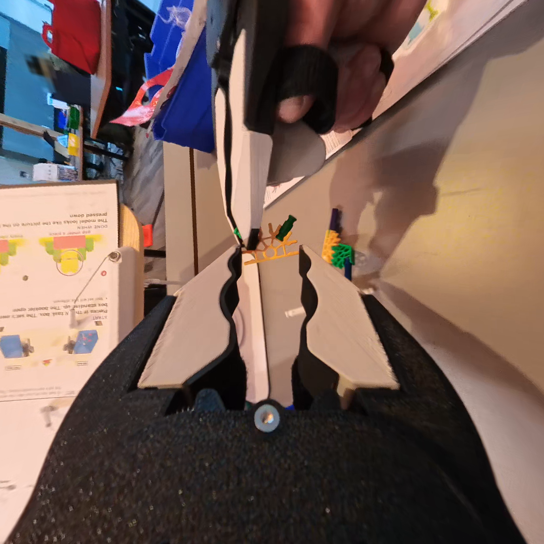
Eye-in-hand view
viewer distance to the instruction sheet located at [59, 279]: 25 centimeters.
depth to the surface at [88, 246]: 26 centimeters.
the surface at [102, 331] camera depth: 25 centimeters.
